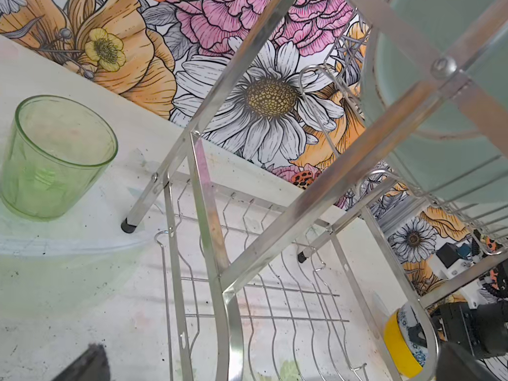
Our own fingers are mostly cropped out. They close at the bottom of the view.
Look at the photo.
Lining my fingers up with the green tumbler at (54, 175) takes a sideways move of 18 centimeters left.
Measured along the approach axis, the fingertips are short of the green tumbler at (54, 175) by 19 centimeters.
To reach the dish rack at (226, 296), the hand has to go left.
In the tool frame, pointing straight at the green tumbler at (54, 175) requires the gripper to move down.
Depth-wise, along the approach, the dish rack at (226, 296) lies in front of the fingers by 10 centimeters.
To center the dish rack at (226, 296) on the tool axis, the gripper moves 3 centimeters left and 7 centimeters down.
